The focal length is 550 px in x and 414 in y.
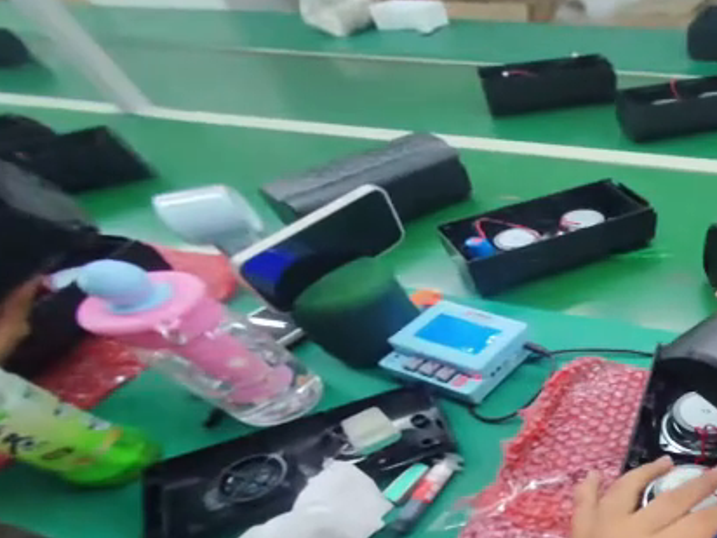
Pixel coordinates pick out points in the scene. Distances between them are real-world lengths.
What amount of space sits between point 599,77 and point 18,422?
3.334 feet

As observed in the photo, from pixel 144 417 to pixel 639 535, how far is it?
49.2 centimetres

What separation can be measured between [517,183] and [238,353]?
0.492 metres

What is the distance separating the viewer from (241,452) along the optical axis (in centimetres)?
51.2

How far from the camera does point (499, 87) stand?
111.7 centimetres

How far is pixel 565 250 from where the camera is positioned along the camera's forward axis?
60.2 centimetres

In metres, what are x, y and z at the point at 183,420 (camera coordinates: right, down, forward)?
(-0.149, 0.181, 0.591)

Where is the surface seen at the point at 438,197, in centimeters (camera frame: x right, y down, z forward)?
(10.1, -12.6, 81.8)

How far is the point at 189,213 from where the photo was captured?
2.085 feet

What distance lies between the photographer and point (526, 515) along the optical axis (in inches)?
14.06

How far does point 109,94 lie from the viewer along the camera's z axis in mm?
1479

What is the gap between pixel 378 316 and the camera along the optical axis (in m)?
0.532

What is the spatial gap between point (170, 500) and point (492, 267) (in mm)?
386

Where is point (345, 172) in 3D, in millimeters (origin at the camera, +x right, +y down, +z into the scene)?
(-4, -142, 784)

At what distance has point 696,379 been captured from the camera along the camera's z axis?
18.5 centimetres

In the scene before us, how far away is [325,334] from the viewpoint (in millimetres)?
539
